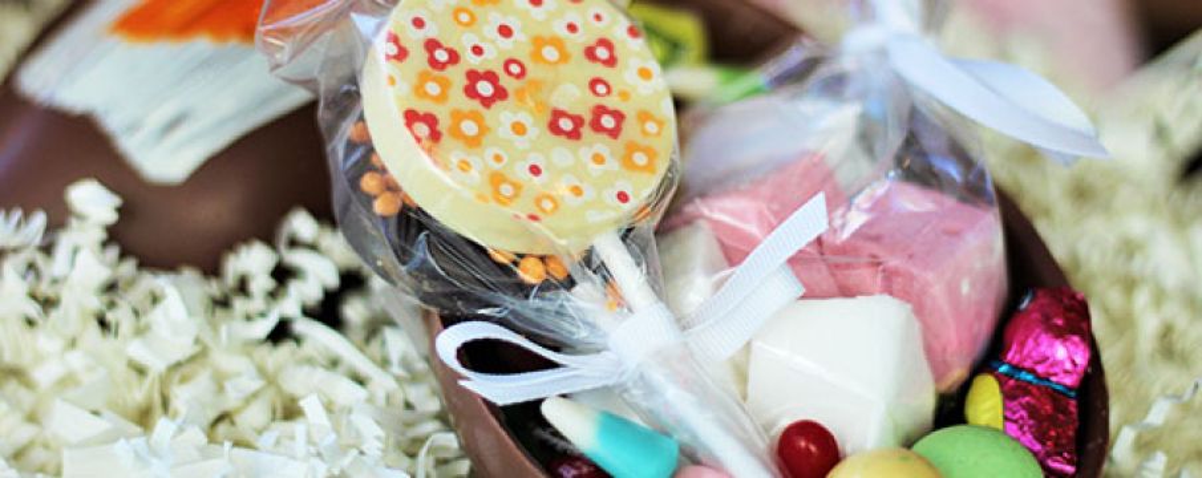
Could you work out the distance between the pink foil wrapped chocolate at (x=1051, y=336) and the white ribbon loop at (x=652, y=324)? -> 0.068 meters.
If you measured straight from the point at (x=1161, y=311) to the point at (x=73, y=94) with a ruler, what would you get? -> 0.220 meters.
For this image, determine the depth of the white ribbon loop at (x=652, y=324). -> 0.324 meters.
